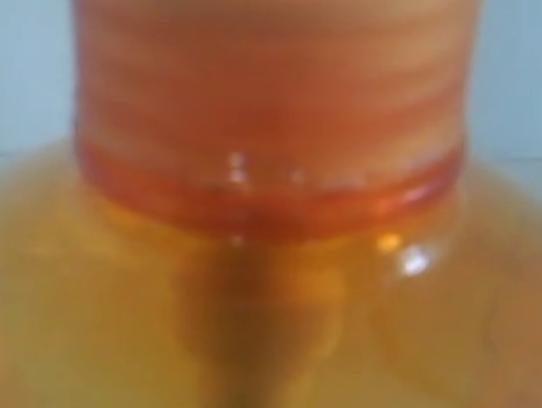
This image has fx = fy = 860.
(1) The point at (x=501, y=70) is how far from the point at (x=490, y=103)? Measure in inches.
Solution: 0.9 in
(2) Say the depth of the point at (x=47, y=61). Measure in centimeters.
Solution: 53.1 cm
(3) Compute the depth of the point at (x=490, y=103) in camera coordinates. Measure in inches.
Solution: 21.1 in
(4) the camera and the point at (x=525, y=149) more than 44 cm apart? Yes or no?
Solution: Yes
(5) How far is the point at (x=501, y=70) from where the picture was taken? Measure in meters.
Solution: 0.519 m
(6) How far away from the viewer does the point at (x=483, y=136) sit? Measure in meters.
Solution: 0.551 m
